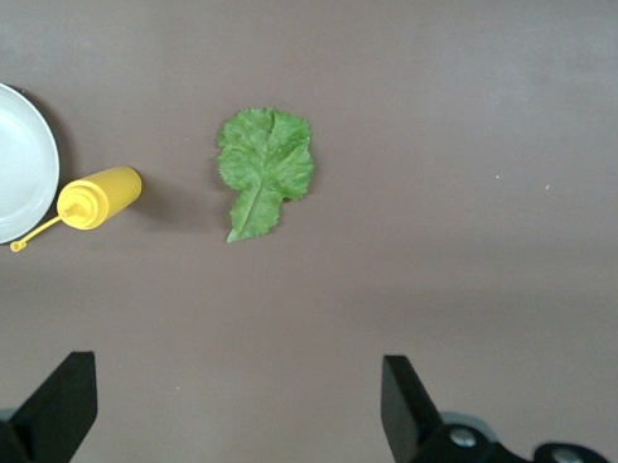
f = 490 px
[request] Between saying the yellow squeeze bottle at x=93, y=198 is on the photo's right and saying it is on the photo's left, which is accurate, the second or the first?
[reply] the second
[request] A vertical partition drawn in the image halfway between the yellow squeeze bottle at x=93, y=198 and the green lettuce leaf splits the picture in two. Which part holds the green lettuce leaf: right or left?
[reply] right
